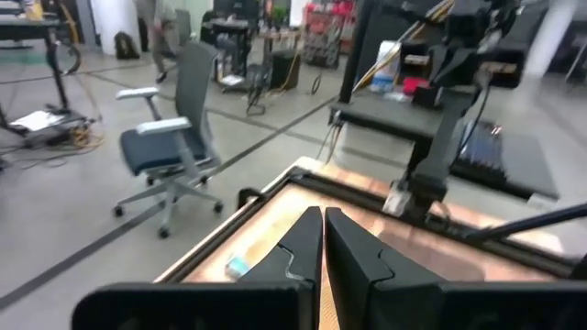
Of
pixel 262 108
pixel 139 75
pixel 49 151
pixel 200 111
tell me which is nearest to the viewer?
pixel 200 111

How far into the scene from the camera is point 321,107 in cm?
423.4

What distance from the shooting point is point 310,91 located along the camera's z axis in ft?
16.02

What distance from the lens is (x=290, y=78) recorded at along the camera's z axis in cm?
466.6

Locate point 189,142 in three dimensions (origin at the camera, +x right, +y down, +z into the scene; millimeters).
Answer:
(-628, -148, 1744)

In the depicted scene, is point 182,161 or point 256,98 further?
point 256,98

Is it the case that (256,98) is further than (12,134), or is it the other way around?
(256,98)

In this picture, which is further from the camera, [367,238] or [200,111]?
[200,111]

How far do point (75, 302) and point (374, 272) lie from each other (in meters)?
1.78

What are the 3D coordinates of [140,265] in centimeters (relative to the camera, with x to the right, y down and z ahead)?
(-83.7, 52.6, 158.8)

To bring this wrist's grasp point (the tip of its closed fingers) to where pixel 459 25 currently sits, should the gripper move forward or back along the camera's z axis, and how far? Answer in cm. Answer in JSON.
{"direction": "forward", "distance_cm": 34.6}

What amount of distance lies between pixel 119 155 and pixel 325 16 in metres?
4.44

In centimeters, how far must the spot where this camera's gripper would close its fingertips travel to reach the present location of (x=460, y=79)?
45.8

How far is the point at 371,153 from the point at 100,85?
3.80 meters

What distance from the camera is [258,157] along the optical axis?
277.5 cm

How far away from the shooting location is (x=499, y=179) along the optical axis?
907 millimetres

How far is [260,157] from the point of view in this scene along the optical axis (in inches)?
109.47

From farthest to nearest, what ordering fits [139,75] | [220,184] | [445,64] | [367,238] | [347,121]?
[139,75]
[220,184]
[347,121]
[445,64]
[367,238]

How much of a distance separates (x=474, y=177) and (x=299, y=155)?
2030mm

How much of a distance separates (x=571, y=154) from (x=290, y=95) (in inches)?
144.69

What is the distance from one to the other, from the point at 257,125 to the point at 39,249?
2266 mm

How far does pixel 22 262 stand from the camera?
153.9 centimetres

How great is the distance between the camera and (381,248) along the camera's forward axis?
72 millimetres

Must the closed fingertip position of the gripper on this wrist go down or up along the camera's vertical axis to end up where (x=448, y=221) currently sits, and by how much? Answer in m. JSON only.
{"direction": "down", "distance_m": 0.120}

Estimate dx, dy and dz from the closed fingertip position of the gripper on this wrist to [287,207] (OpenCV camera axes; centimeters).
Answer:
(-3.3, 8.6, 67.1)

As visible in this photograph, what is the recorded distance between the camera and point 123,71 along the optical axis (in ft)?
15.45

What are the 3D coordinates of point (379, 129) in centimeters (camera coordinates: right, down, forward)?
(29.9, -13.7, 106.9)
